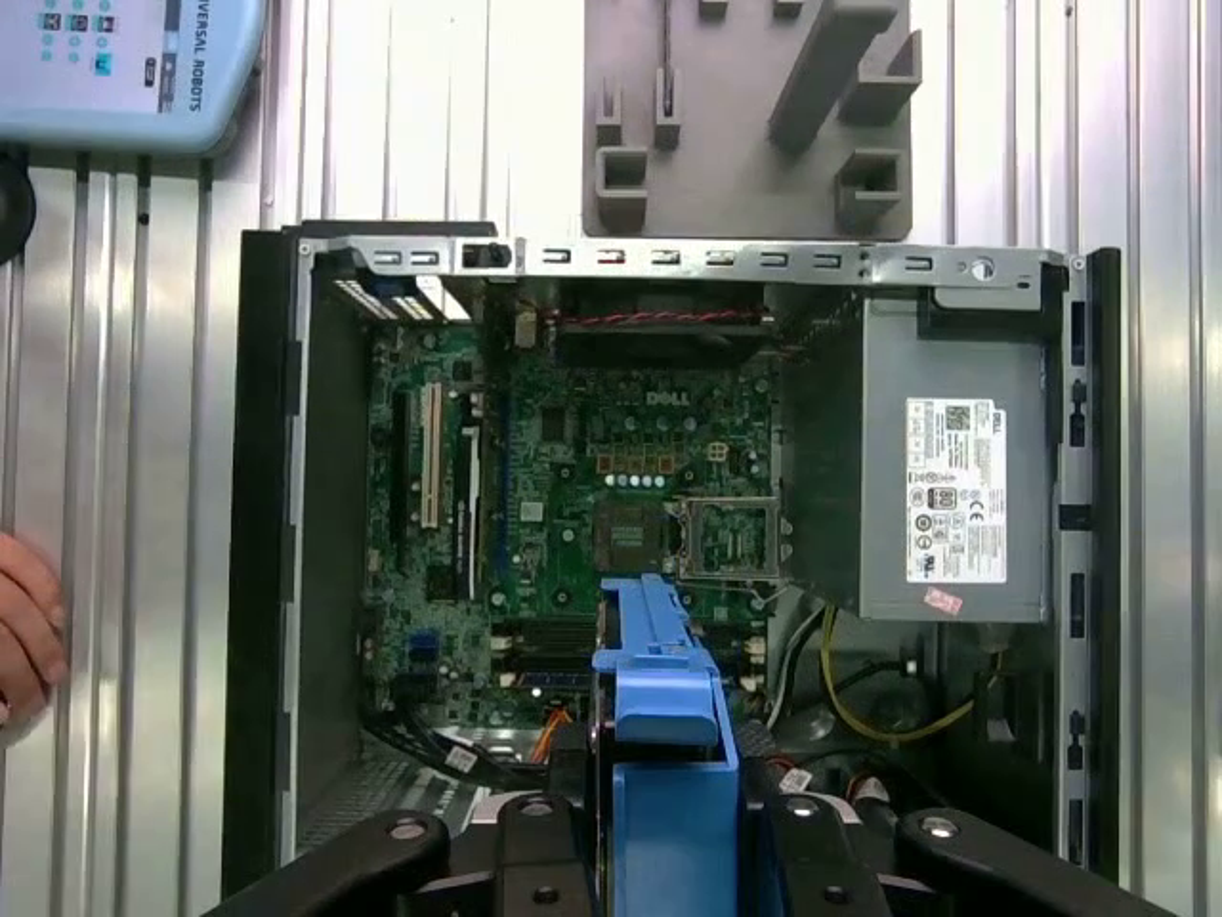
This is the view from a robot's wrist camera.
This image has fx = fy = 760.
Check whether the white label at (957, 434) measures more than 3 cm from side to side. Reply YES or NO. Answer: YES
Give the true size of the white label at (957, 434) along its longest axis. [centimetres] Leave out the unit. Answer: 7.6
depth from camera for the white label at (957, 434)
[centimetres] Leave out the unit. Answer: 31.9
